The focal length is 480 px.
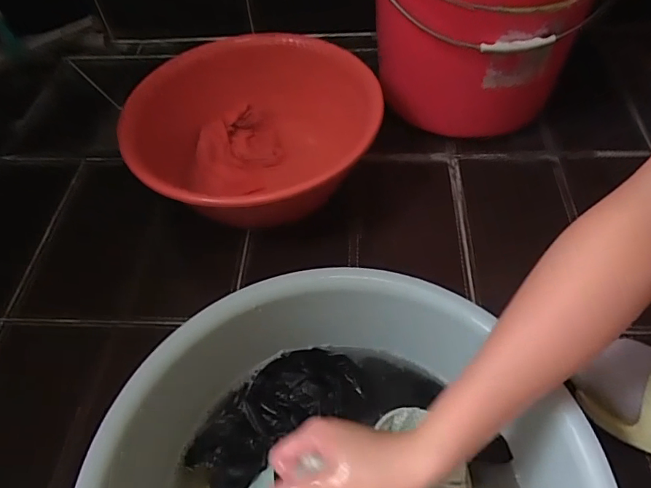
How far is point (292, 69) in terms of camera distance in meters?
0.771

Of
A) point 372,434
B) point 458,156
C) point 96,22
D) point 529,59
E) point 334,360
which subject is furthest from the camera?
point 96,22

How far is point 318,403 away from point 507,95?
1.677 feet

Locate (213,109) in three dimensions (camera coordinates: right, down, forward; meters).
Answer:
(-0.188, -0.226, 0.807)

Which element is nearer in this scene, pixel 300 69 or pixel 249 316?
pixel 249 316

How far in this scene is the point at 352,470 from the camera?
322 mm

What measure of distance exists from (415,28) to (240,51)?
0.282 meters

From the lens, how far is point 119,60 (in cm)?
97.8

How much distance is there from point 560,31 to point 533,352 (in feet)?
1.548

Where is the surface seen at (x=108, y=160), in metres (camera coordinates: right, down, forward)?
(-0.358, -0.138, 0.794)

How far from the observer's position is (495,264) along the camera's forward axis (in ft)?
2.703

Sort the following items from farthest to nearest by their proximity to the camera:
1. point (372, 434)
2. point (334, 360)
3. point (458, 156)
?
point (458, 156) → point (334, 360) → point (372, 434)

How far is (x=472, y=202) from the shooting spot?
789 millimetres

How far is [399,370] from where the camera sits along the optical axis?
1.679ft

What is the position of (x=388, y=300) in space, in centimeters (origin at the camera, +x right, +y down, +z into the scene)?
(6.0, 5.4, 46.3)

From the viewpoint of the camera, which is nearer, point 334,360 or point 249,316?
point 249,316

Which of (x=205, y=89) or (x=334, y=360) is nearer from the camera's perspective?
(x=334, y=360)

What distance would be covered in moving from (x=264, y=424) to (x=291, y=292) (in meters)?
0.134

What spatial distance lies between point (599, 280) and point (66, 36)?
1.060 m

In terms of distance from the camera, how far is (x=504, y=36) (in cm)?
60.2

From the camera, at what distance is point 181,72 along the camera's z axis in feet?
2.428

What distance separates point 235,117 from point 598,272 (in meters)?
0.663

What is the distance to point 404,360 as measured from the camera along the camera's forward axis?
0.508 meters
